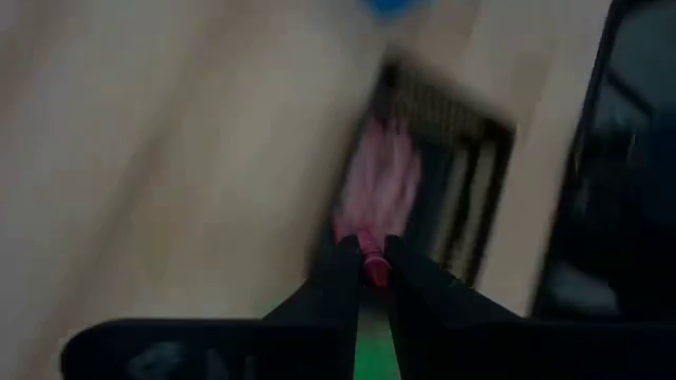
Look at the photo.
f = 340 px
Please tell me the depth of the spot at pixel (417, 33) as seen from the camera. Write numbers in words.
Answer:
Twenty-eight centimetres.
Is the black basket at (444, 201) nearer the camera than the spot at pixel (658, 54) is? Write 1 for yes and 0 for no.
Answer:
1
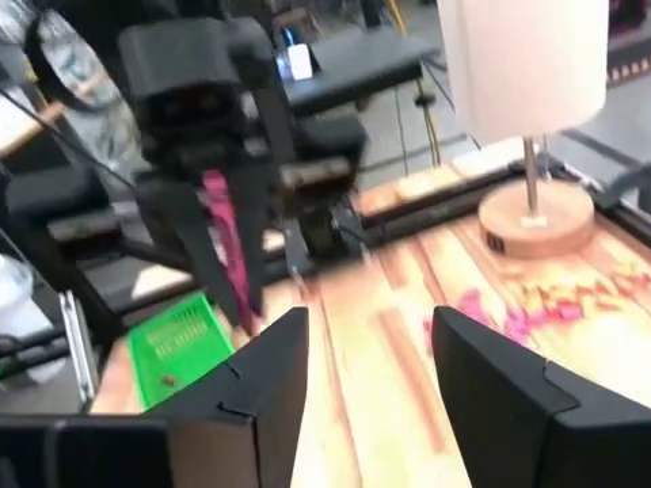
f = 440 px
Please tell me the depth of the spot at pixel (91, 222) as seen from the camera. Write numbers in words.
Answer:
Twenty-three centimetres.
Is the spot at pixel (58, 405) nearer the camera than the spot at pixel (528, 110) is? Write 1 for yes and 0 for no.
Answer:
0
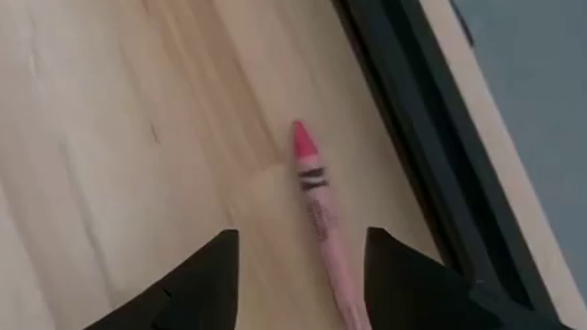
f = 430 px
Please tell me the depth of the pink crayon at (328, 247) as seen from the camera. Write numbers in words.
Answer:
Fifteen centimetres.
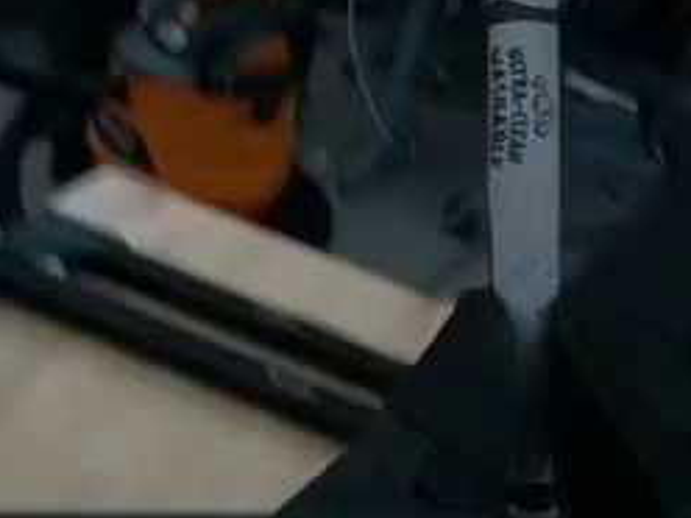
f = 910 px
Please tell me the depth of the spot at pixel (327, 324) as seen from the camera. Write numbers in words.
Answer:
Sixty-two centimetres.
